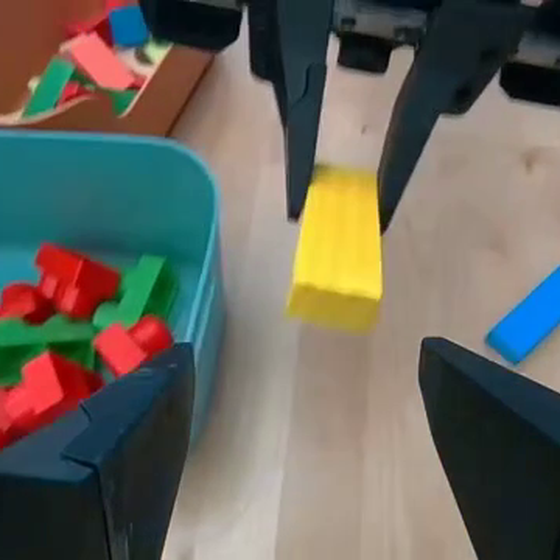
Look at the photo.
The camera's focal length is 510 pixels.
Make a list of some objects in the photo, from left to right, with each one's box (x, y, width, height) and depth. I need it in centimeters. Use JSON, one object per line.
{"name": "red toy block", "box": [0, 283, 54, 41], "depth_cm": 34.5}
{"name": "red toy block", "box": [6, 352, 97, 80], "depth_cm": 27.8}
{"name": "green block", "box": [23, 58, 53, 59], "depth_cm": 43.4}
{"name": "red toy block", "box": [67, 33, 68, 59], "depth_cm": 44.1}
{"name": "green block", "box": [92, 255, 87, 75], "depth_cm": 33.7}
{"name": "red toy block", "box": [93, 316, 80, 62], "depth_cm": 28.3}

